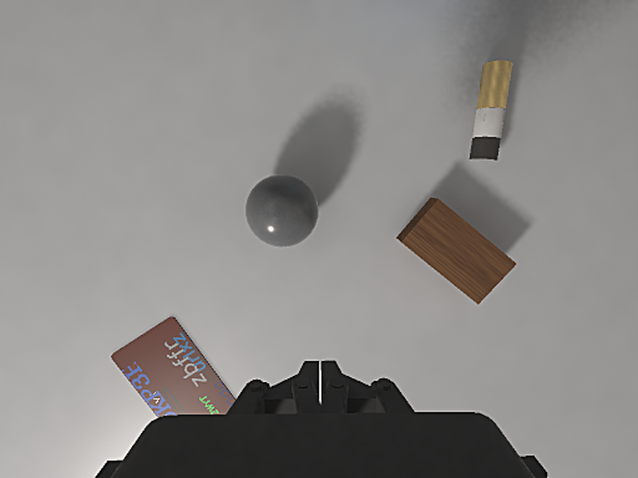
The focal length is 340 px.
Less than 20 inches from the camera: is that where the ball at (282, 210) is?
Yes
Estimate, in the real 3D scene, the distance from the card at (172, 372) to the battery at (490, 110). [inches]
Roughly 9.9 inches
Estimate, in the real 3D scene, the distance from the ball at (282, 210) to the block at (456, 249). [inches]
Roughly 3.9 inches
how far apart the spot at pixel (226, 179) and the spot at pixel (209, 118)
[inches]
Roughly 1.4 inches
Is the spot at pixel (226, 179) out past 3.4 inches from the camera?
Yes
depth from camera for the spot at pixel (469, 100)
[inches]
Roughly 7.5 inches
Tell me the distance from the viewpoint to the card at (172, 372). [inches]
Roughly 8.9 inches
